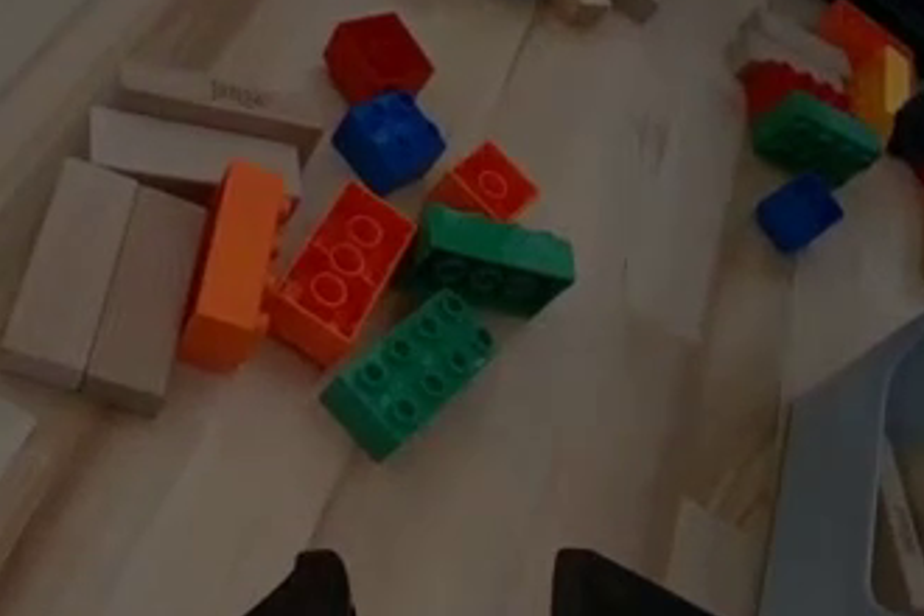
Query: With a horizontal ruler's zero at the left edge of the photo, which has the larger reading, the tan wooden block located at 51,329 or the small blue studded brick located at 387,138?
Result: the small blue studded brick
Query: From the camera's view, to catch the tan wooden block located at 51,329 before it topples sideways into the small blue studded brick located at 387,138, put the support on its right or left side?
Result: right
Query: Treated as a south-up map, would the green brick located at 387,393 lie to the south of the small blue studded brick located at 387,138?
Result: no
